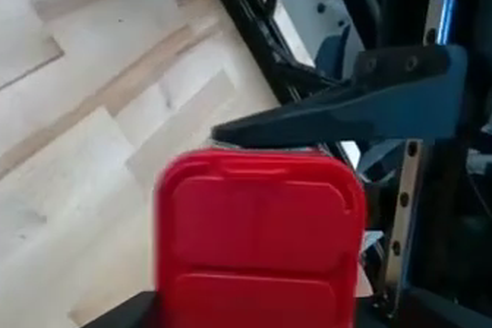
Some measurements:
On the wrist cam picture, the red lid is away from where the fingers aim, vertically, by 9mm up.
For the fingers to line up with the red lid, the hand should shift 6mm to the left.
